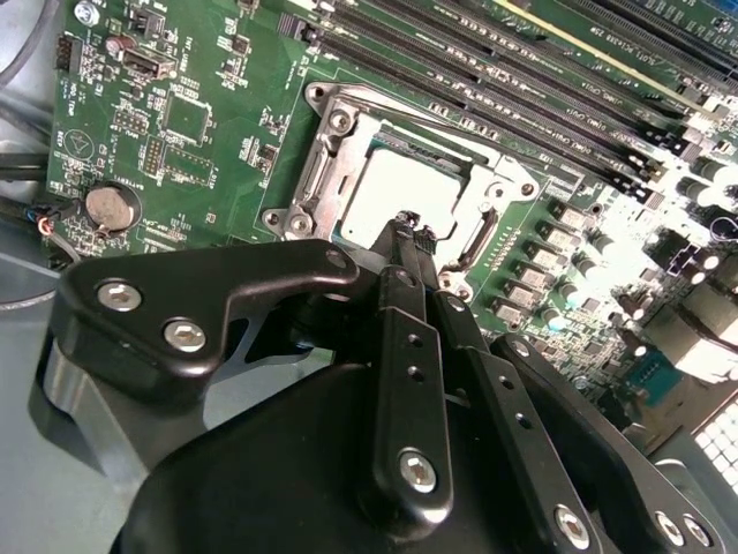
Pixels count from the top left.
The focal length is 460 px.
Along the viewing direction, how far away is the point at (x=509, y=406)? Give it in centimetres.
about 8.7 cm
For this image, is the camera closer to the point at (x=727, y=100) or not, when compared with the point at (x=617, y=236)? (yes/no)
yes
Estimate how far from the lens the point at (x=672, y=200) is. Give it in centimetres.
about 19.2 cm
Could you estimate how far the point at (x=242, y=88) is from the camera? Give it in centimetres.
about 17.6 cm
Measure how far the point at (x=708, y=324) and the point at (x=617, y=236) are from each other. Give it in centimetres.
about 5.4 cm
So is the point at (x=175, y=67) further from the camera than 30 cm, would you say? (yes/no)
no
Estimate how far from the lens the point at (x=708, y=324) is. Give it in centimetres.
about 19.6 cm
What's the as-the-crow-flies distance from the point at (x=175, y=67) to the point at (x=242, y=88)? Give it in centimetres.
about 2.6 cm
